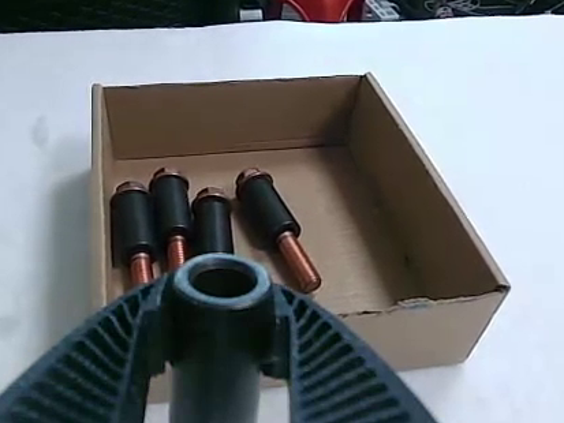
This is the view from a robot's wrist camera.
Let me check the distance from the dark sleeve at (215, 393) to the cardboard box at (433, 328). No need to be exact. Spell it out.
One hundred thirty-four millimetres.
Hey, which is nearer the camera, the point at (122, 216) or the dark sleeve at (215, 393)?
The dark sleeve at (215, 393).
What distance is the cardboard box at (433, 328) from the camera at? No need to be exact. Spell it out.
Two hundred forty-two millimetres.
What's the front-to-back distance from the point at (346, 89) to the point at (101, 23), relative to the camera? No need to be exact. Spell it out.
Three hundred forty-two millimetres.
